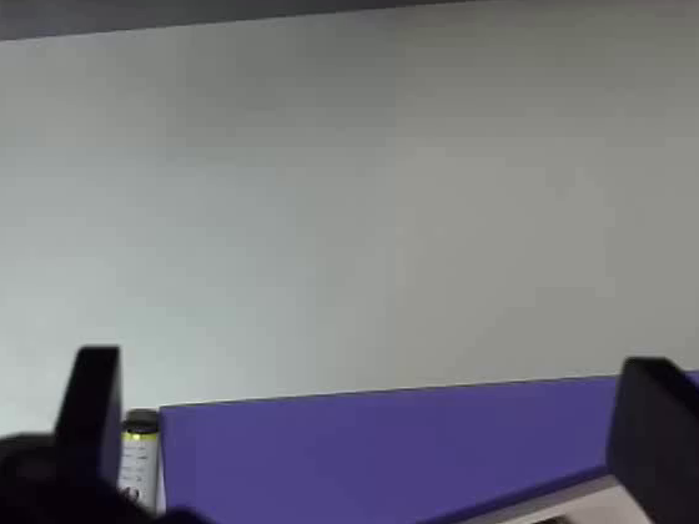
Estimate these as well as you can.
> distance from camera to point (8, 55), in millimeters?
516 mm
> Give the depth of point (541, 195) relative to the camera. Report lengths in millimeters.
565 mm
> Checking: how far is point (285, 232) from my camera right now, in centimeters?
54.4 cm
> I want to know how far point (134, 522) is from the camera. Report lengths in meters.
0.094 m
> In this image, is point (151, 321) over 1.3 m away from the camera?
no
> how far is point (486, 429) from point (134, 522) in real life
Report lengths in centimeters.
48.8 cm
